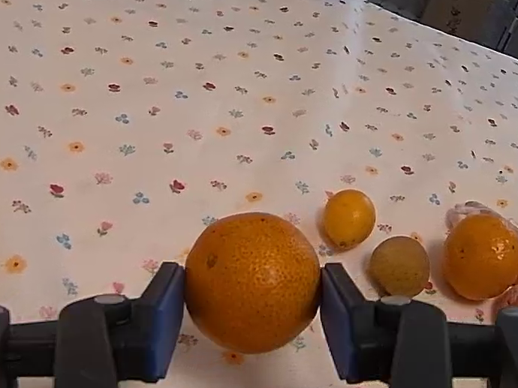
Q: In a mirror-image copy of this picture, where would the orange at [250, 270] be relative to the small yellow fruit at [350, 216]: left or right?
A: right
Q: From which side should air be blown at the small yellow fruit at [350, 216] to move it away from the photo's middle, right or left?
A: left
